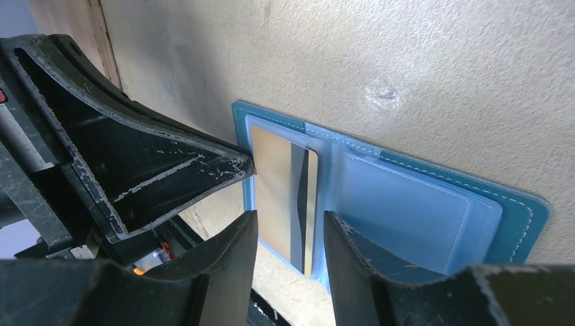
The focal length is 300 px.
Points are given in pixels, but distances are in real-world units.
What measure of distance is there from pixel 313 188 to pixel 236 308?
0.080 metres

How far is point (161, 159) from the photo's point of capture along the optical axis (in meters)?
0.160

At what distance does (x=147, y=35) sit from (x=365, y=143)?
19.6 centimetres

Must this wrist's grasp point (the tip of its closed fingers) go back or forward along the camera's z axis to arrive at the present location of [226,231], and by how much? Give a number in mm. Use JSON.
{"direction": "back", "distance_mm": 40}

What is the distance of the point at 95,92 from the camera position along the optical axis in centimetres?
13.5

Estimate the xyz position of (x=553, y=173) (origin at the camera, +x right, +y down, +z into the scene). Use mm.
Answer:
(79, 2, 88)

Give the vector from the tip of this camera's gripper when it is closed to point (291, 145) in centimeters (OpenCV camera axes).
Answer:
(0.1, -3.8, 1.1)

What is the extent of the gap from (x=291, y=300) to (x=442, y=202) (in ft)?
0.589

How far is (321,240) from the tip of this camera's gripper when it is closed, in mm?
33

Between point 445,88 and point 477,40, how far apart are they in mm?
17

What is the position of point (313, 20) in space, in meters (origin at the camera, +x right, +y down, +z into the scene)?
(0.009, -0.061, 0.123)

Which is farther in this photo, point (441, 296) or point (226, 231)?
point (226, 231)

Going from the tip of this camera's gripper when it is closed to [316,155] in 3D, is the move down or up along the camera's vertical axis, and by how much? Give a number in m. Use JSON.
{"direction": "up", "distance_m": 0.032}

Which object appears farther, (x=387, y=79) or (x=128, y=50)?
(x=128, y=50)

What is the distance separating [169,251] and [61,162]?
32.8 centimetres

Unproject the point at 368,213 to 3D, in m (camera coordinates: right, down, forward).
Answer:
(0.036, 0.022, 0.140)

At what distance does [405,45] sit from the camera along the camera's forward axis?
0.336ft

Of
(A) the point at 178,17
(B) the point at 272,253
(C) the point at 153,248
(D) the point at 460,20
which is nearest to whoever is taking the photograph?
(D) the point at 460,20

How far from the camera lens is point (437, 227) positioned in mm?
119

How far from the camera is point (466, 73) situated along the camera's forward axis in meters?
0.093

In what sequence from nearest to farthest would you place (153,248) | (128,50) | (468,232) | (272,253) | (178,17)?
(468,232)
(178,17)
(272,253)
(128,50)
(153,248)

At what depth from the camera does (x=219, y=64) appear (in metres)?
0.179

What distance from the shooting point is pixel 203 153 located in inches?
6.66

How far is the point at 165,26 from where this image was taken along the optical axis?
20.3 cm

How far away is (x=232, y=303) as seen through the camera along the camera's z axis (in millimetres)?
84

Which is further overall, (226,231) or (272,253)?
(272,253)

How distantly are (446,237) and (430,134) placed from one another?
0.042 meters
